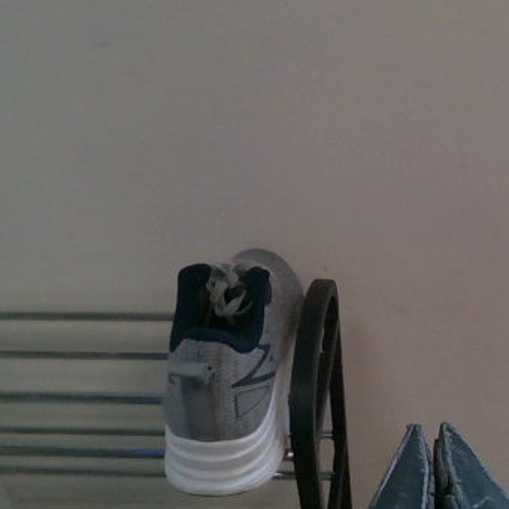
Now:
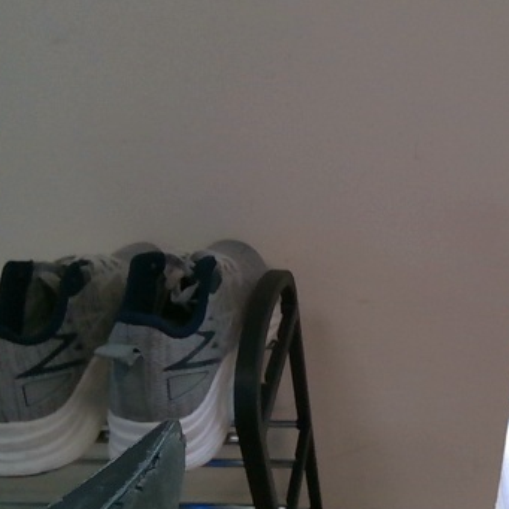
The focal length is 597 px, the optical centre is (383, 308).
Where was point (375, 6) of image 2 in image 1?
[375, 11]
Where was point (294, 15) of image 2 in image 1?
[294, 20]
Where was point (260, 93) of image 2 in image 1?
[259, 98]
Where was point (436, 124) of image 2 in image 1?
[436, 129]
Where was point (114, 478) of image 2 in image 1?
on the gripper
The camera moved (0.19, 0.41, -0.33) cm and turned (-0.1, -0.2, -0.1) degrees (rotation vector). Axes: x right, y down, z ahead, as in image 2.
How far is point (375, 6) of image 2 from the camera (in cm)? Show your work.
Match in image 1: (375, 11)
Lens distortion: small
With the camera's turn undone = (375, 11) rotated by (0.1, 0.2, 0.1) degrees = (378, 10)
Shift in y = 10 − 6 = 4 px, too small to triangulate
Depth by eye ≈ 48.2 cm
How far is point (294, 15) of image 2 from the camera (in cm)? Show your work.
Match in image 1: (294, 20)
Lens distortion: small
With the camera's turn undone = (294, 20) rotated by (0.1, 0.2, 0.1) degrees = (297, 19)
Shift in y = 19 − 15 = 4 px, too small to triangulate
Depth by eye ≈ 48.7 cm
